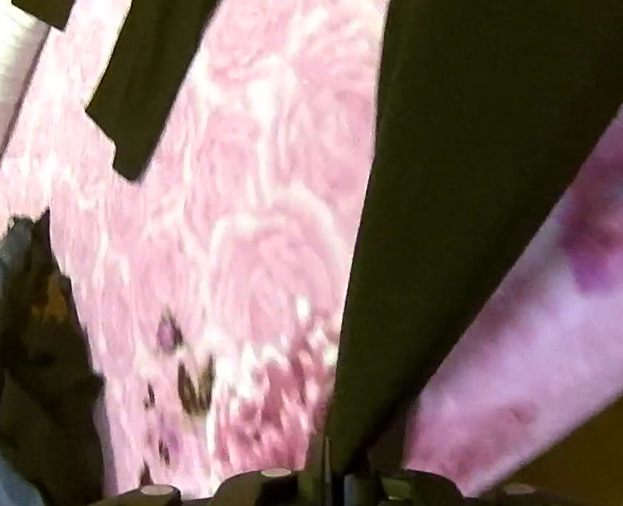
Operator: Along the viewing direction, how far away is the spot at pixel (313,20)? Give it in centimeters. Answer in a sentence.
Robot: It's roughly 36 cm from the lens.
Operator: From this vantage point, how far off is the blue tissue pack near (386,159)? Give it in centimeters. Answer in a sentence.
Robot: I can't spot any blue tissue pack.
Operator: How far into the scene is the spot at pixel (163,285), counting from the camera? Give it in centimeters. Tell me briefly.
Robot: Estimated at 50 cm.
